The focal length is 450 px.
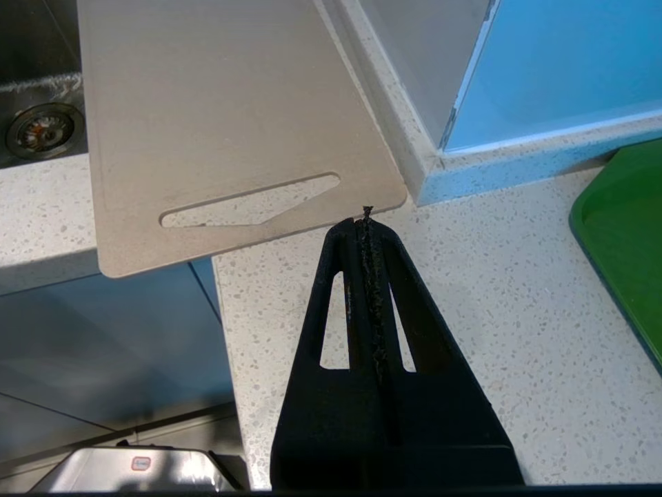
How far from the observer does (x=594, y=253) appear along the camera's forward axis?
1.214 ft

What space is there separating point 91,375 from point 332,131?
511mm

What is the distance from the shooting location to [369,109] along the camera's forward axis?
435mm

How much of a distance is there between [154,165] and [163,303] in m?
0.158

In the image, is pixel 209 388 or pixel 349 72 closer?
pixel 349 72

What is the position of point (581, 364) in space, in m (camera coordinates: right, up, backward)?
(0.183, -0.085, -0.329)

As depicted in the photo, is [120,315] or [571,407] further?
[120,315]

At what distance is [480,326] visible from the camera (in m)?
0.342

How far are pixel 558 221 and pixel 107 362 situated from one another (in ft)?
1.902

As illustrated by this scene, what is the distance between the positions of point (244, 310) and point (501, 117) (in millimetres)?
243

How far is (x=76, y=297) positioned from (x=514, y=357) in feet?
1.295

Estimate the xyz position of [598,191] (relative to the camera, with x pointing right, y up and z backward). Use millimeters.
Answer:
(234, 50, -395)

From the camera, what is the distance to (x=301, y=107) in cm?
43.3

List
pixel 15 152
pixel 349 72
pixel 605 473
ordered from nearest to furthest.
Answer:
pixel 605 473 → pixel 349 72 → pixel 15 152

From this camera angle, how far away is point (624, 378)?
32.4 cm

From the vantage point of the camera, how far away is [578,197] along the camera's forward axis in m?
0.399

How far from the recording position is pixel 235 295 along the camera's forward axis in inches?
13.49

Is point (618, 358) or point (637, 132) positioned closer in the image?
point (618, 358)

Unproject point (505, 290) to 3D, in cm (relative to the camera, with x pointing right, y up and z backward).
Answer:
(13.9, -3.4, -36.0)

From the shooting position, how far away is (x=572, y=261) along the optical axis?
37.8 cm

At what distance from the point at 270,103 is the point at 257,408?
0.286 meters

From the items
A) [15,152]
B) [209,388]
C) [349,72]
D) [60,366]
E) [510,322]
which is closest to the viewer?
[510,322]

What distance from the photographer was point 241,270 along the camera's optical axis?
35.5 cm
